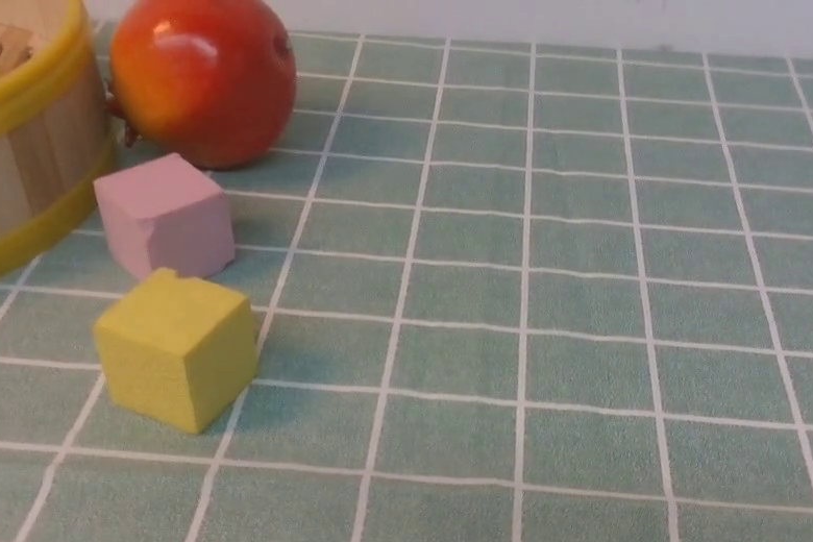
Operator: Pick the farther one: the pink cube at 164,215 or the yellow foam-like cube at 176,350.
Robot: the pink cube
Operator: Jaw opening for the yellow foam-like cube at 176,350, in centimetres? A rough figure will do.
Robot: roughly 5 cm
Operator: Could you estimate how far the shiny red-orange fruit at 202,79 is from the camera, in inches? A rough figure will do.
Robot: roughly 15 in
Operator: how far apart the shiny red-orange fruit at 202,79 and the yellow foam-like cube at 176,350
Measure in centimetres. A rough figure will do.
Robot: roughly 15 cm
